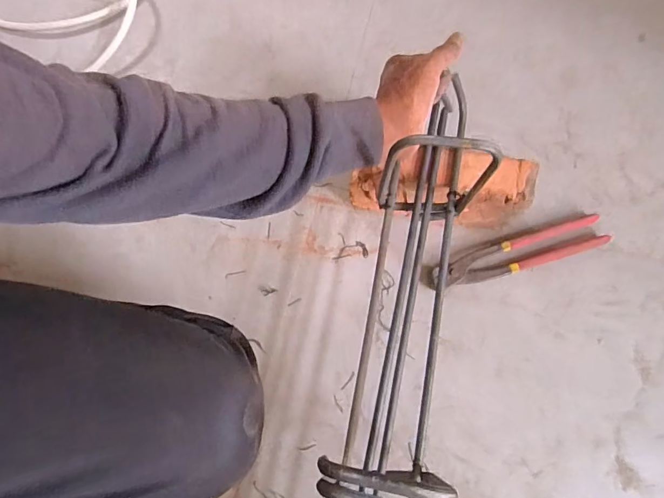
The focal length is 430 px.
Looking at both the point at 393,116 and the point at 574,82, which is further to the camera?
the point at 574,82

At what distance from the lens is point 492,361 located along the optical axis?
48.5cm

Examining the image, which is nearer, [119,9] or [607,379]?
[607,379]

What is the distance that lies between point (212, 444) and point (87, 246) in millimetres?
348

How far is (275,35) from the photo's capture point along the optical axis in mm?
618

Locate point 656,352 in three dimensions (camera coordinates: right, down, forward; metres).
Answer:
(0.362, 0.116, 0.484)

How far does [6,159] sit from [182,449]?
0.193 m

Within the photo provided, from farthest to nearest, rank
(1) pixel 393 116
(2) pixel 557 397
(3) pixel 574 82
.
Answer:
(3) pixel 574 82
(2) pixel 557 397
(1) pixel 393 116

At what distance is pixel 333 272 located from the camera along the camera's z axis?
0.515 m

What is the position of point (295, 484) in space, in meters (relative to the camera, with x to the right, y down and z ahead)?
(-0.038, 0.242, 0.447)

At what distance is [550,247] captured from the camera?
51.3 cm

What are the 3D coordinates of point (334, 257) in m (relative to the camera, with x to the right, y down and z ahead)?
(0.003, 0.010, 0.521)

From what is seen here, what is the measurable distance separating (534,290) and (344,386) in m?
0.247

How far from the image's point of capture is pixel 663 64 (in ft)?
1.948

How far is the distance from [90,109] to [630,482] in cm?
58.0

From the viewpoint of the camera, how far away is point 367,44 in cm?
62.0

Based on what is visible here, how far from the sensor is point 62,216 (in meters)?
0.253

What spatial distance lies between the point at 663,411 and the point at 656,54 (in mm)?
471

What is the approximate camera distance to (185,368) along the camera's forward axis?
0.970 feet

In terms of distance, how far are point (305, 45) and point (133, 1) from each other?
257 mm

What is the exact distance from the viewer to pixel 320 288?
509 mm

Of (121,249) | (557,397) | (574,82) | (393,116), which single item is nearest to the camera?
(393,116)
